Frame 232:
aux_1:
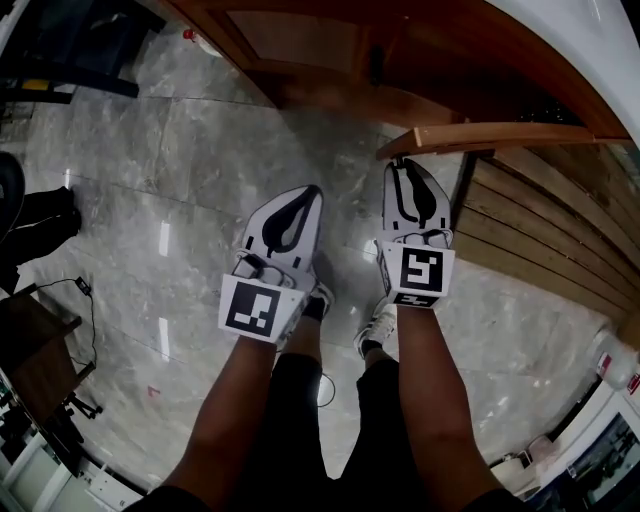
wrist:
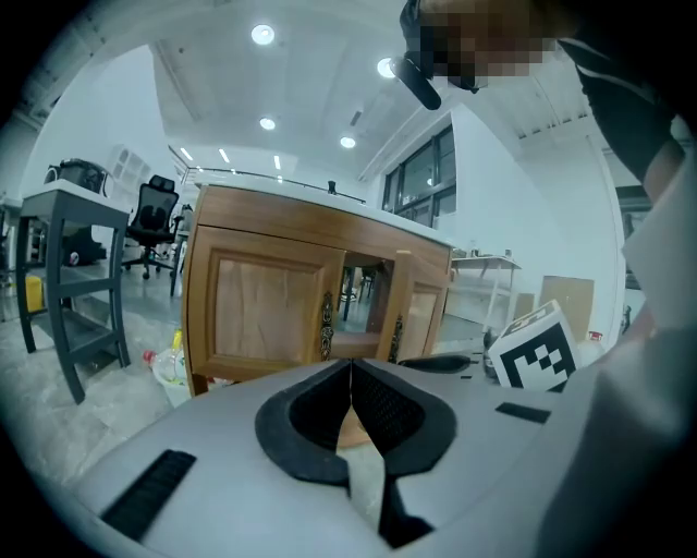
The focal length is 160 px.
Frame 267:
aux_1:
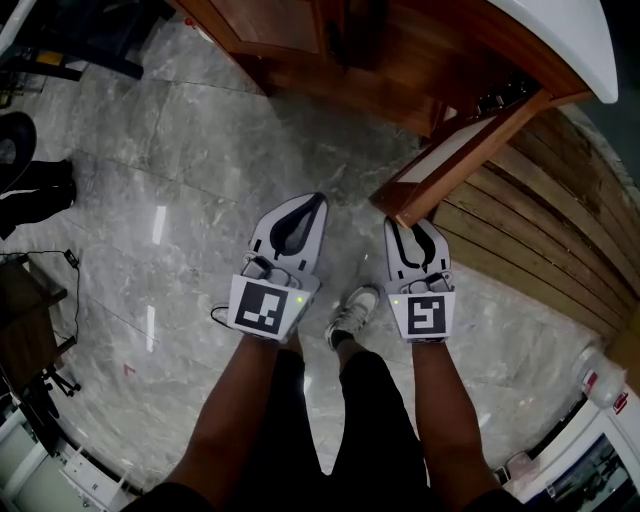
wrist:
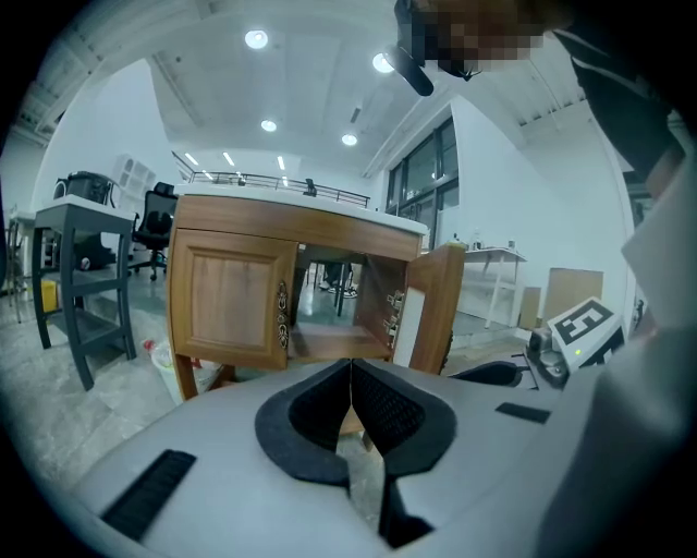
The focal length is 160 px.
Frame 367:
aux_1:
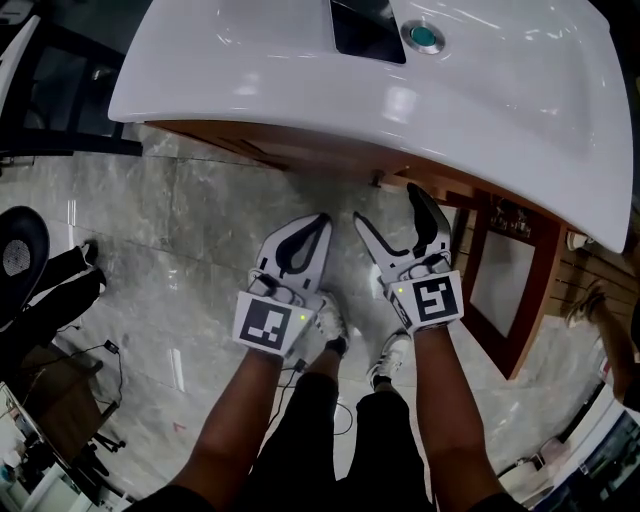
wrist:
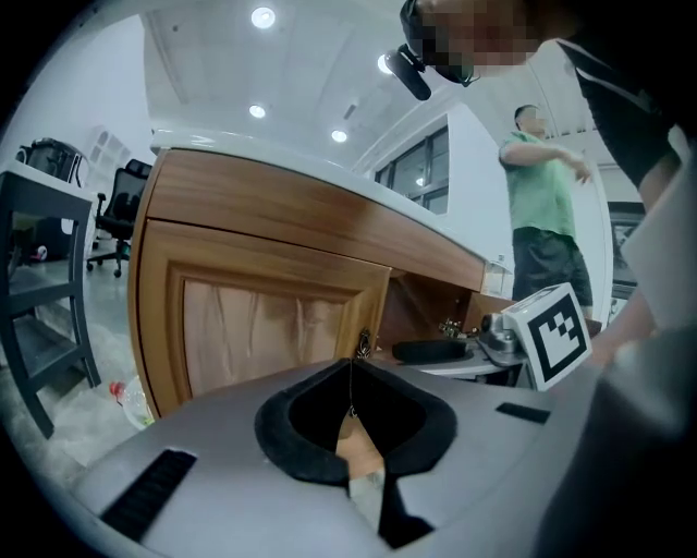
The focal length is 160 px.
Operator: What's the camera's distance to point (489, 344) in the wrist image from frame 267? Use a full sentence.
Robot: The distance from the camera to point (489, 344) in the wrist image from frame 267 is 107.2 centimeters.
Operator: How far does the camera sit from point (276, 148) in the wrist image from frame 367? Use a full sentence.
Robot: Point (276, 148) in the wrist image from frame 367 lies at roughly 12.9 centimeters from the camera.
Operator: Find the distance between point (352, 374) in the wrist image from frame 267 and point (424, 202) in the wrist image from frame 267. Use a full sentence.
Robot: The Euclidean distance from point (352, 374) in the wrist image from frame 267 to point (424, 202) in the wrist image from frame 267 measures 452.9 centimeters.
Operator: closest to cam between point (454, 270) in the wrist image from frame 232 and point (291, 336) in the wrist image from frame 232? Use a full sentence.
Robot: For point (454, 270) in the wrist image from frame 232 versus point (291, 336) in the wrist image from frame 232, closer to the camera is point (291, 336) in the wrist image from frame 232.
